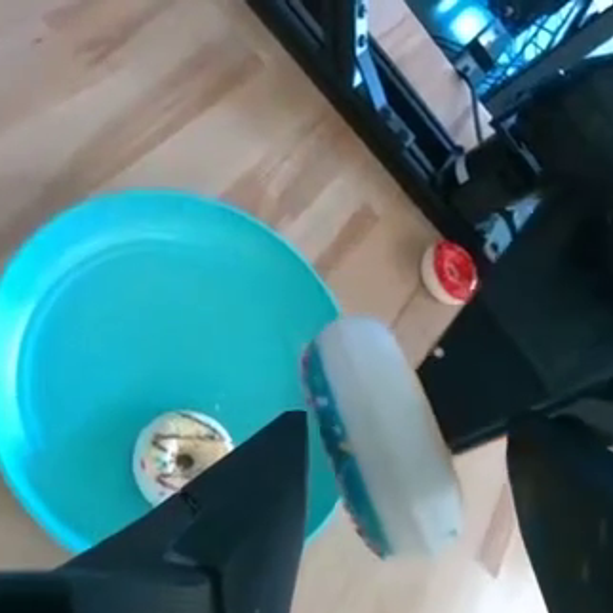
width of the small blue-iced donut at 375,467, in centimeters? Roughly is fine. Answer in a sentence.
The real-world width of the small blue-iced donut at 375,467 is close to 2 centimeters.

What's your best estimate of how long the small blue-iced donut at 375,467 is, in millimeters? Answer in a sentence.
The longest side of the small blue-iced donut at 375,467 is approximately 46 millimeters.

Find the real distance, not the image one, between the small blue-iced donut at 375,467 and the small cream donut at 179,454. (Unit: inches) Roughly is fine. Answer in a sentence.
From the small blue-iced donut at 375,467 to the small cream donut at 179,454 it is 8 inches.

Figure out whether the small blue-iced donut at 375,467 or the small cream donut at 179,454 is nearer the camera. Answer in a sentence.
Of the two, the small cream donut at 179,454 and the small blue-iced donut at 375,467, the one nearest the camera is the small blue-iced donut.

